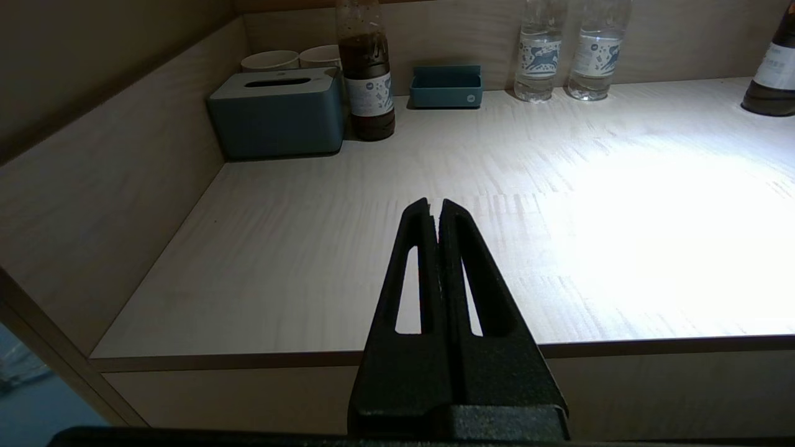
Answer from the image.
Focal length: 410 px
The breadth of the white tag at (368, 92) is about 0.059m.
